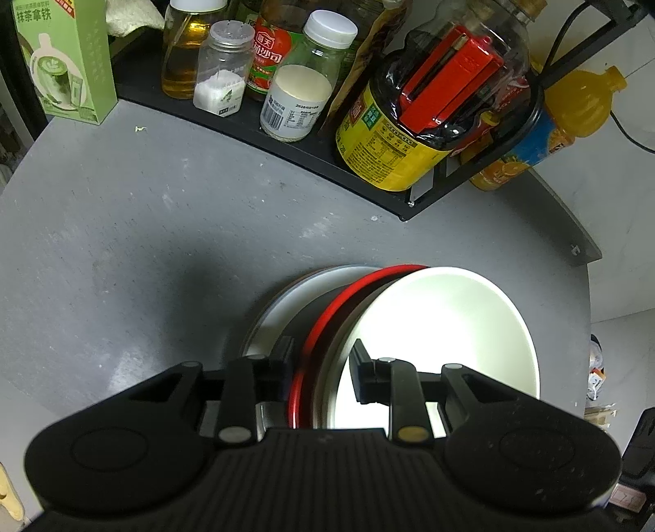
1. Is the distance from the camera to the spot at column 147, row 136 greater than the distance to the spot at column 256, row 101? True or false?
false
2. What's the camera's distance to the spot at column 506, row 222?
39.9cm
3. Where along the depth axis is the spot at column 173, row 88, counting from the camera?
22.7cm
